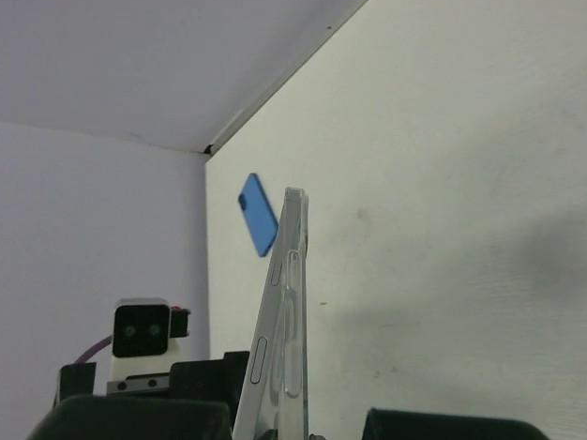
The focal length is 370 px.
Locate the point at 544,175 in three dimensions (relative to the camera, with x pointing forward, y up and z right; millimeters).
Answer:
(256, 31, 176)

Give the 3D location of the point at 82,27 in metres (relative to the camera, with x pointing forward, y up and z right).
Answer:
(0.503, 0.266, -0.291)

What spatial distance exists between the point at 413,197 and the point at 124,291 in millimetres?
602

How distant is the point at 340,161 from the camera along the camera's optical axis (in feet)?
1.44

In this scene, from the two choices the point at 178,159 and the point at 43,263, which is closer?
the point at 43,263

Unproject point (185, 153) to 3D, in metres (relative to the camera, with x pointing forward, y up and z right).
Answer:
(0.807, 0.146, -0.237)

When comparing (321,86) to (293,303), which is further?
(321,86)

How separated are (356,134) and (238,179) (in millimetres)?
332

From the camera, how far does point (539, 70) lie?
0.822 feet

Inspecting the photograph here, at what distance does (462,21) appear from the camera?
0.29 metres

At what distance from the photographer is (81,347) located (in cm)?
67.6

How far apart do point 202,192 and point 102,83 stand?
29.5 centimetres

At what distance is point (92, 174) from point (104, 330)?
0.30 metres

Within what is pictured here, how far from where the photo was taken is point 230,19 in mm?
514

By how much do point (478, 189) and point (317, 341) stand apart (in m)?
0.32

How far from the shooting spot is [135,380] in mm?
227

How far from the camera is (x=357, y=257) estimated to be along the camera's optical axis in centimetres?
43.3

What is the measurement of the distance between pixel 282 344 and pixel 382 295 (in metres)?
0.30

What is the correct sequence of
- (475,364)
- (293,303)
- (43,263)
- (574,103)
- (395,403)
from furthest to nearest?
(43,263) > (395,403) > (475,364) > (574,103) > (293,303)

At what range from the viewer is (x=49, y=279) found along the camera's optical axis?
0.66 m

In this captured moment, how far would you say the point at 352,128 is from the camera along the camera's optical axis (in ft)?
1.37

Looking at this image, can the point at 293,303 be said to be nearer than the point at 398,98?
Yes

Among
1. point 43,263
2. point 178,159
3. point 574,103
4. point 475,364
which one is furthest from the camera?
point 178,159
